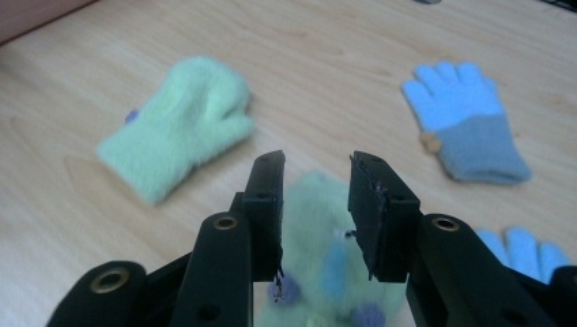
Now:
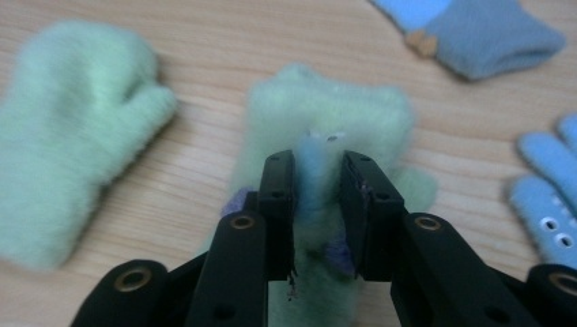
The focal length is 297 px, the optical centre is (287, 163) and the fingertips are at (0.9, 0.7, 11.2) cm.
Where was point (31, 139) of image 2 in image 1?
[167, 125]
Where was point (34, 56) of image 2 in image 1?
[180, 74]
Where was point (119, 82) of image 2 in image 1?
[223, 105]
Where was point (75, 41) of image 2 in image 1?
[207, 73]
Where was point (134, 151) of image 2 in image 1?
[218, 151]
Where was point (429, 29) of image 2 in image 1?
[439, 134]
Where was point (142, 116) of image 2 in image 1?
[230, 131]
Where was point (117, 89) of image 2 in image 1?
[221, 109]
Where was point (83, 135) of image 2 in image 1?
[194, 132]
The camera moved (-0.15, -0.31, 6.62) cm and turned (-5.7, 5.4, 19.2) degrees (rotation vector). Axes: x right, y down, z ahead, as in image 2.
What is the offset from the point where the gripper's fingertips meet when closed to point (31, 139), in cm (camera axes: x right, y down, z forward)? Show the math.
Match in image 1: (167, 125)
Lens distortion: small
Corrected for the turn = (167, 125) rotated by (5.7, -5.4, -19.2) degrees = (121, 142)
Parallax in x = 121 − 31 = 90 px
Pixels from centre = 121 − 287 = -166 px
Depth = (focal length × move right − pixels from centre × move ahead) ÷ parallax = (297 × (-0.15) − (-166) × 6.62) ÷ 90 = (-44.55 − (-1098.92)) ÷ 90 = 1054.37 ÷ 90 = 11.7 cm
Right of the camera = (x − centre x) × depth ÷ focal length = (31 − 287) × 11.7 ÷ 297 = -10.1 cm
Down from the camera = (y − centre y) × depth ÷ focal length = (139 − 163) × 11.7 ÷ 297 = -0.9 cm
From the fingertips = (right, down, depth) − fingertips = (-10.1, -0.9, 11.7) − (0.9, 0.7, 11.2) = (-11.0, -1.6, 0.5) cm
Would closing now pinch that exact spot? no
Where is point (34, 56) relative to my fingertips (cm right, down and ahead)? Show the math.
Match in image 1: (180, 74)
Lens distortion: small
Corrected for the turn = (180, 74) rotated by (5.7, -5.4, -19.2) degrees = (113, 85)
Parallax in x = 113 − 34 = 79 px
Pixels from centre = 113 − 287 = -174 px
Depth = (focal length × move right − pixels from centre × move ahead) ÷ parallax = (297 × (-0.15) − (-174) × 6.62) ÷ 79 = (-44.55 − (-1151.88)) ÷ 79 = 1107.33 ÷ 79 = 14.0 cm
Right of the camera ≈ -12.1 cm
Down from the camera ≈ -5.1 cm
From the fingertips = (right, down, depth) − fingertips = (-12.1, -5.1, 14.0) − (0.9, 0.7, 11.2) = (-13.0, -5.8, 2.8) cm
Would closing now pinch that exact spot? no
